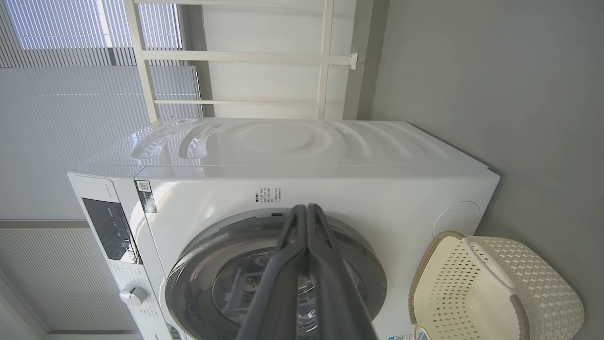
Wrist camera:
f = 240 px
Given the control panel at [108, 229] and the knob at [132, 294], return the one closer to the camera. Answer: control panel
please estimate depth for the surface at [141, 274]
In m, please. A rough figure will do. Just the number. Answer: 0.48
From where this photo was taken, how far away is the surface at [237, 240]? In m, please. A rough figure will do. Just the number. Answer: 0.41
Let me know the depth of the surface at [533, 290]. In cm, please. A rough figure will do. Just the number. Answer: 32
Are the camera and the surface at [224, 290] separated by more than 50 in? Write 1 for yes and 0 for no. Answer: 0
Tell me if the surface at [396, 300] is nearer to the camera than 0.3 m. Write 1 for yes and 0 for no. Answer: 0
